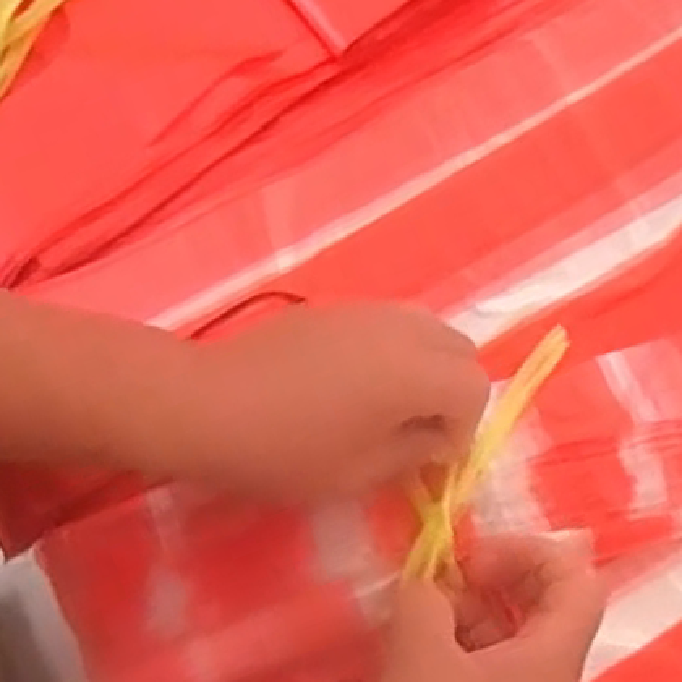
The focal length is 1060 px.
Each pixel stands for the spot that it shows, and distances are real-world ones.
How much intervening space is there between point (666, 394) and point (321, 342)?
0.17m

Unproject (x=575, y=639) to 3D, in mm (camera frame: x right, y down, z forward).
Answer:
(86, 109, 386)

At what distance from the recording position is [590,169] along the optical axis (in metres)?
0.54

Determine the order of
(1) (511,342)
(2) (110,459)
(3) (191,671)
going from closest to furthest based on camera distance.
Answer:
(2) (110,459)
(3) (191,671)
(1) (511,342)

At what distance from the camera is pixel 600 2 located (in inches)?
22.04

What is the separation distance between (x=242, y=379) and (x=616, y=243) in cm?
22.3

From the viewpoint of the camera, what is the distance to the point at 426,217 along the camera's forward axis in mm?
525

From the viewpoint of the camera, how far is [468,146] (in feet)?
1.77

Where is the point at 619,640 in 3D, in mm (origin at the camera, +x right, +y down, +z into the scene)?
(124, 134, 471)

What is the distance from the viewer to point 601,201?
0.54 metres

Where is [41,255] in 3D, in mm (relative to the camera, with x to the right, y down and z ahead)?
(-148, -42, 517)

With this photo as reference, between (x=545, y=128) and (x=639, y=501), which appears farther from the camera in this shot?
(x=545, y=128)

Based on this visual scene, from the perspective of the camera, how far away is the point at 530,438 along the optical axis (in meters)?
0.47

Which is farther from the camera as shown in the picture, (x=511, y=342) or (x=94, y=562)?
(x=511, y=342)

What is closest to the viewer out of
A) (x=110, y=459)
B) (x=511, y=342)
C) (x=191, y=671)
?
(x=110, y=459)

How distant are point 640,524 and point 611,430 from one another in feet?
0.14

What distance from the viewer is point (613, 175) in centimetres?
54.0

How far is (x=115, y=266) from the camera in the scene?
50.6 cm

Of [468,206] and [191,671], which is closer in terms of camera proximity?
[191,671]

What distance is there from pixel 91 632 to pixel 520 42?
357mm

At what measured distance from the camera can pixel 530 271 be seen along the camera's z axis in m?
0.52

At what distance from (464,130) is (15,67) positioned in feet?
0.76
